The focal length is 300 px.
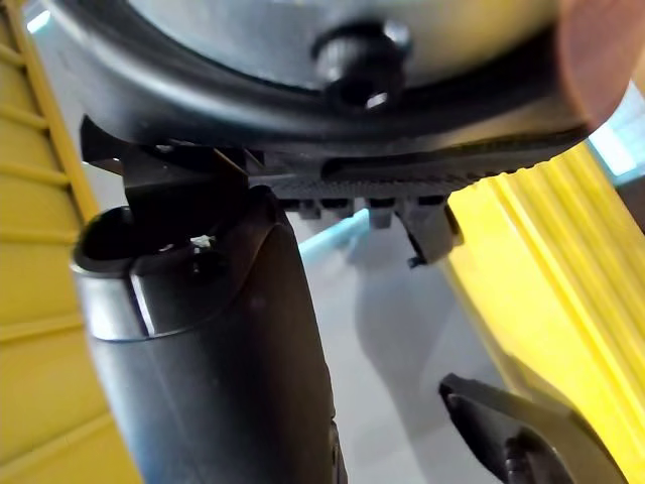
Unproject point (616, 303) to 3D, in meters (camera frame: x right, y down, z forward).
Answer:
(0.125, 0.024, 0.132)

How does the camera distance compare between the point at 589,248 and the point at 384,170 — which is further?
the point at 589,248

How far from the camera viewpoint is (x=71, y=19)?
0.147 ft

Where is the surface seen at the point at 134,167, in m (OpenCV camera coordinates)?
(-0.041, -0.017, 0.065)

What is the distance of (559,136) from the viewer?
0.059 meters

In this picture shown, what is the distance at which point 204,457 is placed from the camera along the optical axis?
0.209ft

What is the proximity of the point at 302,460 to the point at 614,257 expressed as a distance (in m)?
0.146

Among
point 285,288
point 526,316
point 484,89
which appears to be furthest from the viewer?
point 526,316

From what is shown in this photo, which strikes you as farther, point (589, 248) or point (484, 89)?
point (589, 248)

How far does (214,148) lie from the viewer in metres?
0.064

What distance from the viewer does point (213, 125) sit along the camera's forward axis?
5.3 centimetres

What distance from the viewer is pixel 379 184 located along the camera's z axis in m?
0.076

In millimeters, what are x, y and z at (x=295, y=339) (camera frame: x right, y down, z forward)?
(-8, 23, 75)

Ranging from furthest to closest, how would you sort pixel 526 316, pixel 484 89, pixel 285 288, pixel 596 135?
pixel 526 316 > pixel 596 135 > pixel 285 288 > pixel 484 89

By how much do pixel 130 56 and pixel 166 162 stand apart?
0.071ft

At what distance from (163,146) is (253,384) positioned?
0.174ft

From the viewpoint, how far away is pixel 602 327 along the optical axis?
0.139 metres

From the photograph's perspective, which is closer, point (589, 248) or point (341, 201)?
point (341, 201)

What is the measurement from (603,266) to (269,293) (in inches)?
5.70

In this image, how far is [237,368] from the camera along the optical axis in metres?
0.061

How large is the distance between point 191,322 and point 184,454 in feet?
0.101

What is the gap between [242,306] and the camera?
6.0 centimetres

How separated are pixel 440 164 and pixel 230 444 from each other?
0.074 m
